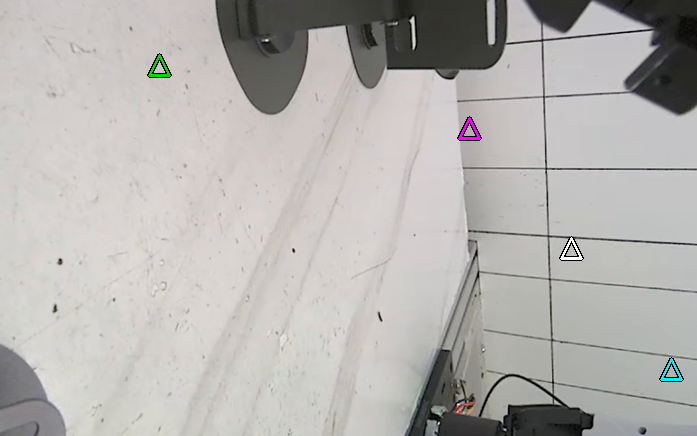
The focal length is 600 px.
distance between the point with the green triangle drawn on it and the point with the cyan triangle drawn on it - 75.3cm
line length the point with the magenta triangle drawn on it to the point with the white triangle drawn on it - 17.8cm
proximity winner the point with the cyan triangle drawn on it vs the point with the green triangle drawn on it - the point with the green triangle drawn on it
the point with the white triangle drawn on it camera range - 75.5cm
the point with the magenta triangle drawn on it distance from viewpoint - 74.1cm
